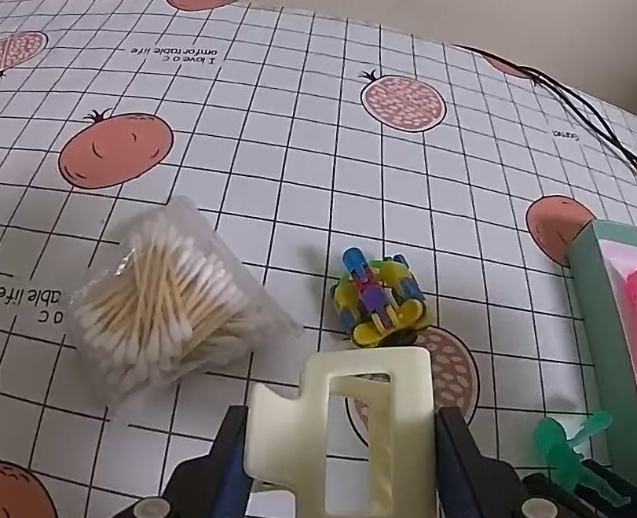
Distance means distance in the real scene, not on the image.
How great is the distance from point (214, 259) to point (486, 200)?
178 mm

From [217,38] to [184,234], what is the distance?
0.21 m

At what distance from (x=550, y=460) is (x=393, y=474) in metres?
0.13

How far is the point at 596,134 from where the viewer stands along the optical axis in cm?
37.6

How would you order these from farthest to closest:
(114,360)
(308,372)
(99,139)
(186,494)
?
(99,139), (114,360), (308,372), (186,494)

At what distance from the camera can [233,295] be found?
202mm

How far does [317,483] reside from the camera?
0.352ft

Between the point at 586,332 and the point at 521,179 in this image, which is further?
the point at 521,179

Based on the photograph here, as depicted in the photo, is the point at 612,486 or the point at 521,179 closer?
the point at 612,486

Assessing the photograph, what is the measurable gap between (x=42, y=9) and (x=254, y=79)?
0.24 metres

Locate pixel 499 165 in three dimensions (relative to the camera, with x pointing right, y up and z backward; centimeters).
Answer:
(12.5, 6.7, -31.6)

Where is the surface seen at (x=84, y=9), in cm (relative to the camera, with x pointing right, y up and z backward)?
(-21.1, 22.7, -35.6)

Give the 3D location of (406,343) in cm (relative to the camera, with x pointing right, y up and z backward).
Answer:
(3.8, -3.6, -20.3)

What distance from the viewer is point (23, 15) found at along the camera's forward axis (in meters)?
0.35

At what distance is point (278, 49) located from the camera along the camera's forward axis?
34.9 centimetres

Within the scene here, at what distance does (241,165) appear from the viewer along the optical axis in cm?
27.2

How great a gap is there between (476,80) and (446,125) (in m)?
0.09

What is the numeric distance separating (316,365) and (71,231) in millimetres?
171

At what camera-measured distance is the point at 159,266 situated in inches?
7.66

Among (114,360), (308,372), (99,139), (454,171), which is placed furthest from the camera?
(454,171)

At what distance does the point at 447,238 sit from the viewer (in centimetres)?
26.7

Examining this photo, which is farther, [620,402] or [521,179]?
[521,179]

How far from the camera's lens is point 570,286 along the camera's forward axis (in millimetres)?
265
